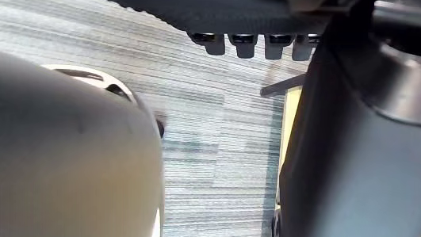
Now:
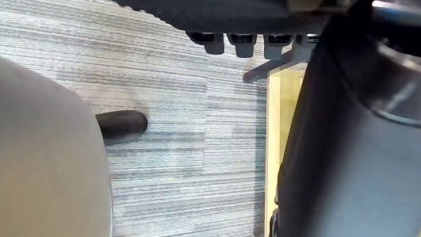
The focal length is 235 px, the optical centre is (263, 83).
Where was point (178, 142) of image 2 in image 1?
[192, 152]
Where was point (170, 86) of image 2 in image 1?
[188, 96]
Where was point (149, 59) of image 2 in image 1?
[171, 69]
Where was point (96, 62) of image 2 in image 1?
[121, 68]
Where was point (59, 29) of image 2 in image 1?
[89, 35]
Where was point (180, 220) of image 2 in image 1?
[186, 233]
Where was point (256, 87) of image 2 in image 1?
[273, 102]
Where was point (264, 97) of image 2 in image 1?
[280, 113]
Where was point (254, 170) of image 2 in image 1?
[265, 186]
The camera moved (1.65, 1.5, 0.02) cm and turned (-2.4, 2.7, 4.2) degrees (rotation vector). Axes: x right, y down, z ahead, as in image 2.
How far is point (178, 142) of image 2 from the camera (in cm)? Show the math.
Same point in image 1: (192, 152)
Lens distortion: small
Corrected for the turn = (192, 152) rotated by (2.4, -2.7, -4.2) degrees = (186, 148)
Parallax in x = 186 − 178 = 8 px, too small to triangulate
Depth by eye ≈ 54.7 cm
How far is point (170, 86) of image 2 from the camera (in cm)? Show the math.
Same point in image 1: (188, 96)
Lens distortion: small
Corrected for the turn = (188, 96) rotated by (2.4, -2.7, -4.2) degrees = (177, 92)
Parallax in x = 177 − 170 = 7 px, too small to triangulate
Depth by eye ≈ 55.2 cm
